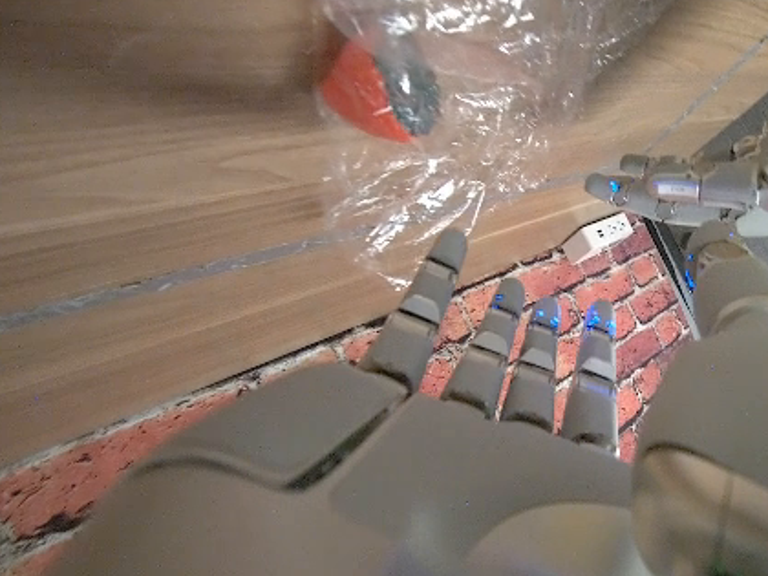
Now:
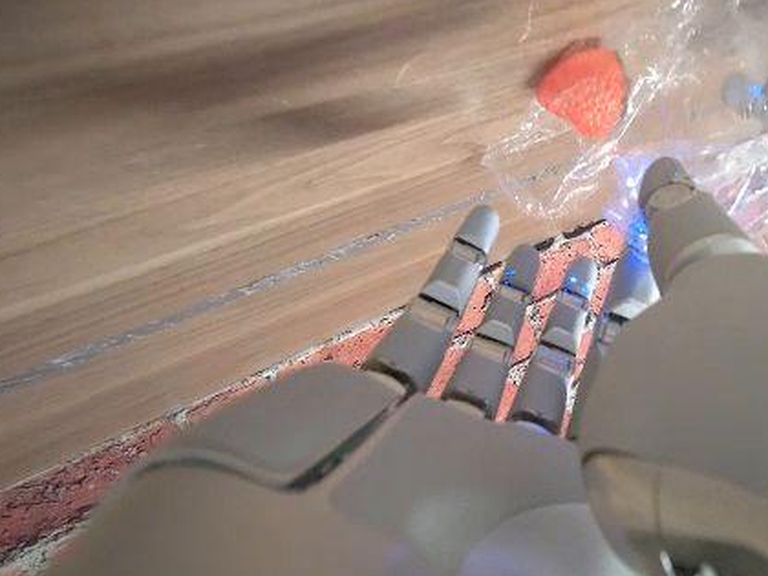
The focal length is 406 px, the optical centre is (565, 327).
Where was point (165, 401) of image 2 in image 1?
out of view
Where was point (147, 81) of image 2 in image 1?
out of view
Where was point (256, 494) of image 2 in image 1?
on the gripper
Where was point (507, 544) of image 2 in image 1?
moved
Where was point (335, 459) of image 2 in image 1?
on the gripper
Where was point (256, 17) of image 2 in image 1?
out of view
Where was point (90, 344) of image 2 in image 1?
out of view
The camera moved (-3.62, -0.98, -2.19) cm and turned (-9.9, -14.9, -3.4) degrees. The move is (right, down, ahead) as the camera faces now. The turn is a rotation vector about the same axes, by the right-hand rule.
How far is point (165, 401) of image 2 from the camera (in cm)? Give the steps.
Same point in image 1: out of view, so can't triangulate
Depth: about 44.5 cm
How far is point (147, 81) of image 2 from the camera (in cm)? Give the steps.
Same point in image 1: out of view, so can't triangulate
Depth: about 12.6 cm
